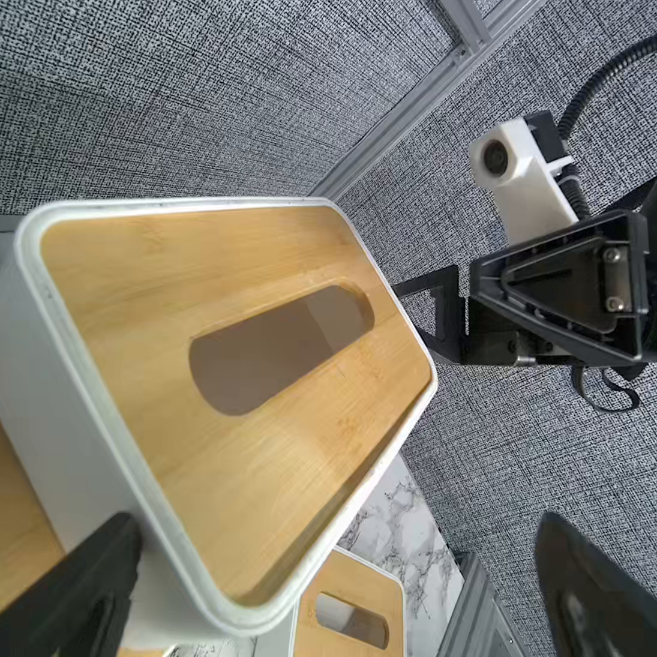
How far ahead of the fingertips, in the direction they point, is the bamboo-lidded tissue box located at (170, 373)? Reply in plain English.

The bamboo-lidded tissue box located at (170, 373) lies ahead of the gripper tips, along the gripper axis, by 2.9 centimeters.

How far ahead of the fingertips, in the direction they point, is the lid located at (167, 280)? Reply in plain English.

The lid located at (167, 280) lies ahead of the gripper tips, along the gripper axis, by 5.2 centimeters.

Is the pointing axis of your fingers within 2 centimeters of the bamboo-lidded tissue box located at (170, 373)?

nope

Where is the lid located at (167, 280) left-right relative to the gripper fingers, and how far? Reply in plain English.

Centering the tool tip on the lid located at (167, 280) calls for a sideways translation of 5.0 centimeters to the left.

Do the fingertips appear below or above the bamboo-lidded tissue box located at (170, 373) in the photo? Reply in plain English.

The fingertips appear below the bamboo-lidded tissue box located at (170, 373) in the photo.

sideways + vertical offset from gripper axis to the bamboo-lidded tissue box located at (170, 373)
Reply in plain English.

The alignment correction needed for the bamboo-lidded tissue box located at (170, 373) in the gripper's own frame is 4.4 centimeters to the left and 2.2 centimeters up.

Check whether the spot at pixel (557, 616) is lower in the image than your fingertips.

Yep.

